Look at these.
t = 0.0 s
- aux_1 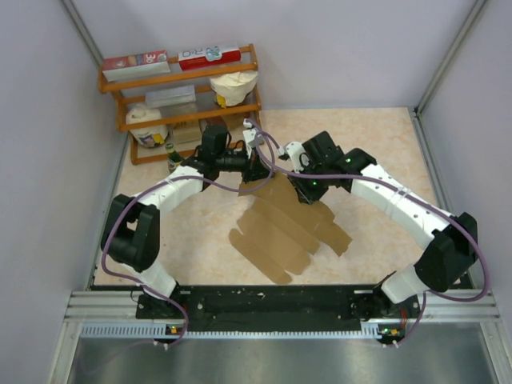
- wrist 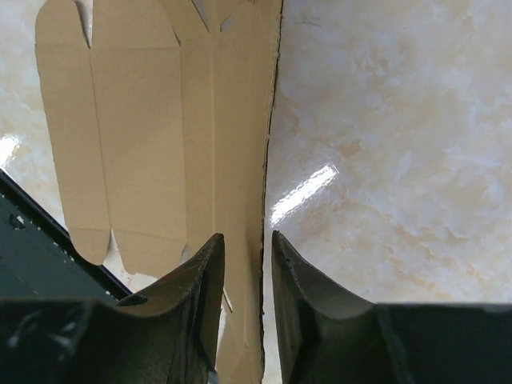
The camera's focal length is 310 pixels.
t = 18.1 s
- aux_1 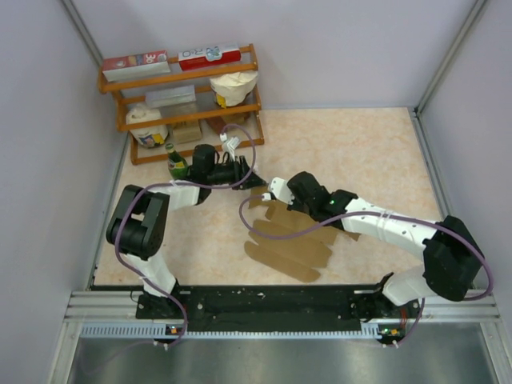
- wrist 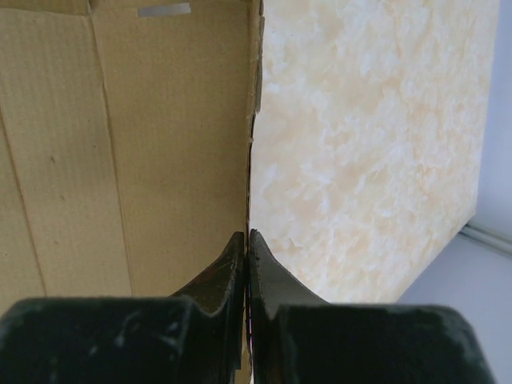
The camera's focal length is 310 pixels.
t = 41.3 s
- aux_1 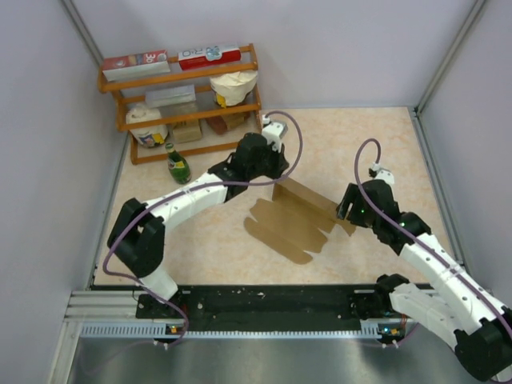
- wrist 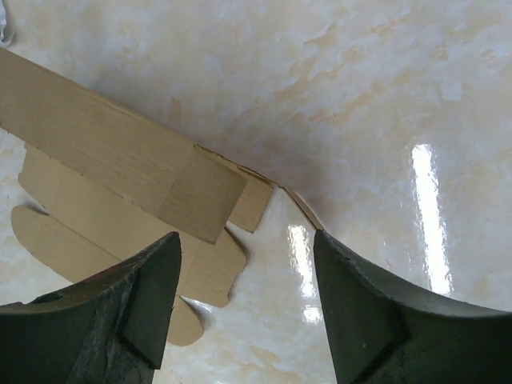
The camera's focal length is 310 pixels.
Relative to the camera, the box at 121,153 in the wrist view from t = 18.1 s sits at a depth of 8.0 inches.
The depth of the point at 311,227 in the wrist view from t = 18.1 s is 13.2 inches.
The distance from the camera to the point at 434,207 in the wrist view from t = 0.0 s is 11.7 inches.
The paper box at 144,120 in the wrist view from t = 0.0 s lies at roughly 11.3 inches from the camera.
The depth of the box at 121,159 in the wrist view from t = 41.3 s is 7.6 inches.
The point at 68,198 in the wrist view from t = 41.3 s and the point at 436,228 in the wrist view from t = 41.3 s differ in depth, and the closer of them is the point at 436,228 in the wrist view from t = 41.3 s.
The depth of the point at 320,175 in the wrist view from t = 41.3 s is 10.0 inches.
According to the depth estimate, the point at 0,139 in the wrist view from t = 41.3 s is 13.7 inches from the camera.
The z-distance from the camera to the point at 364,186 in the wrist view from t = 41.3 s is 9.6 inches.
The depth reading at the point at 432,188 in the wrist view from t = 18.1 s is 18.6 inches.
